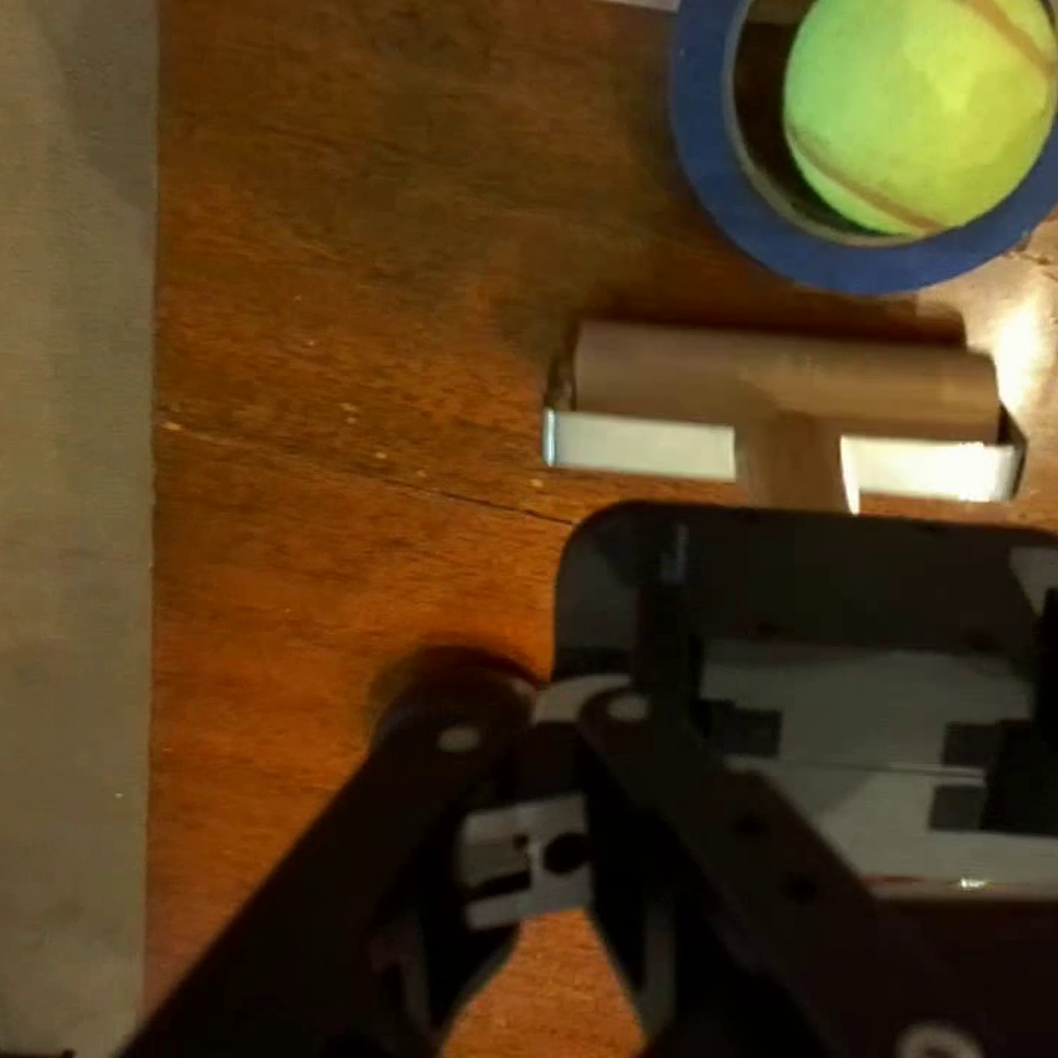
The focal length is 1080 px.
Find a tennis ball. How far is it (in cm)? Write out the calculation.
Pixel: (919, 75)
Edge pixels: (785, 117), (1052, 117)
Apparent size = 1052 - 785 = 267 px
Actual size ≈ 6.4 cm
Distance = focal length × actual size / apparent size = 1080 × 6.4 / 267 = 25.9 cm
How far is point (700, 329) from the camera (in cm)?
29.6
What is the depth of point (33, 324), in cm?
112.0
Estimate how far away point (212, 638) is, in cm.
38.2
